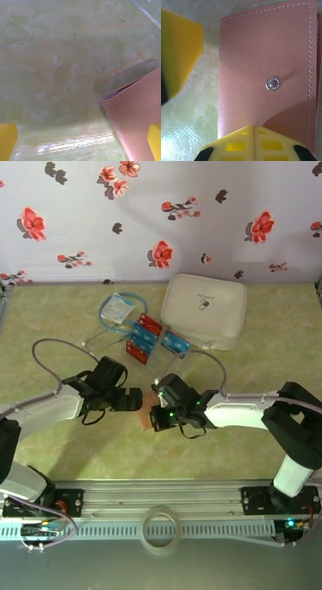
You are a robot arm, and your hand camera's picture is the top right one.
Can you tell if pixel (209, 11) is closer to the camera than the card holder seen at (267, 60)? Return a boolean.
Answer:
false
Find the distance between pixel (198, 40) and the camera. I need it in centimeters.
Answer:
Its depth is about 7.2 cm.
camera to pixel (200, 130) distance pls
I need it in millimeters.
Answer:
It's 142 mm away.
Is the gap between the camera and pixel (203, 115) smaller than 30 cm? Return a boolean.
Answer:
true
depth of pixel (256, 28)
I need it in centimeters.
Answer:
That's 9.0 cm.
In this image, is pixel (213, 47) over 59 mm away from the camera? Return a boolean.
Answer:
true
